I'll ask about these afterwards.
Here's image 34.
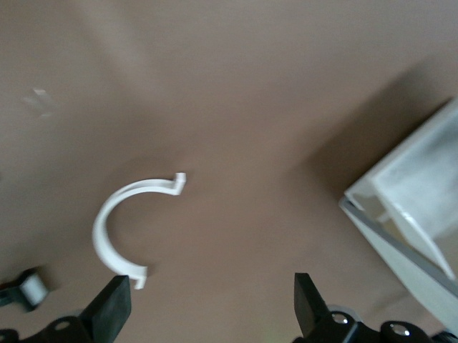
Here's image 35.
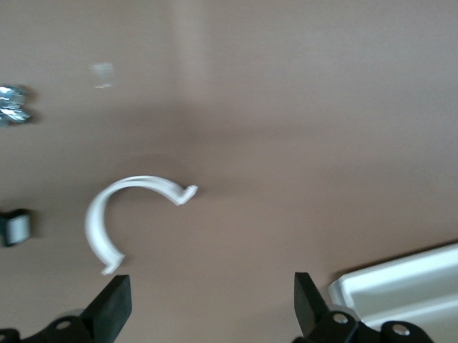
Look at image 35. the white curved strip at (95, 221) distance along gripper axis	0.250 m
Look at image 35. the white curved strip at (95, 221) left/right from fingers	0.195 m left
